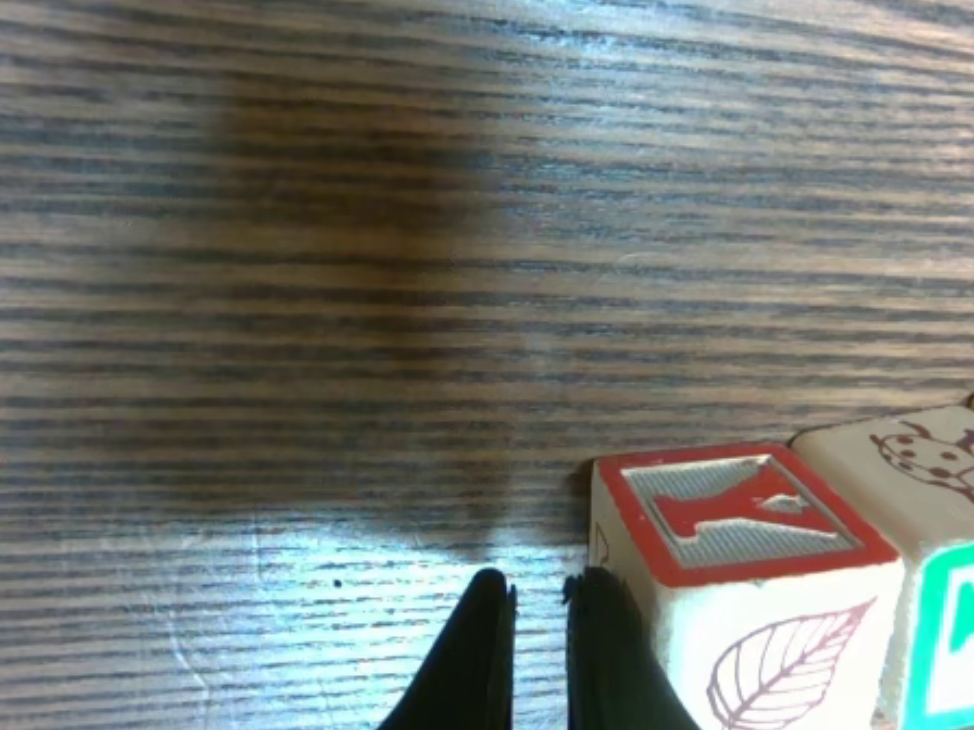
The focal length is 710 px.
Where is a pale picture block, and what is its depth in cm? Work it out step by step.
Position in the image: (759, 572)
Edges: (633, 595), (896, 595)
Apparent size = 896 - 633 = 263 px
True size ≈ 2.9 cm
Distance = focal length * true size / apparent size = 710 * 2.9 / 263 = 7.8 cm
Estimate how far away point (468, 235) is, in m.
0.088
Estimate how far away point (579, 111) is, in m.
0.085
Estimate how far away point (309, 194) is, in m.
0.083
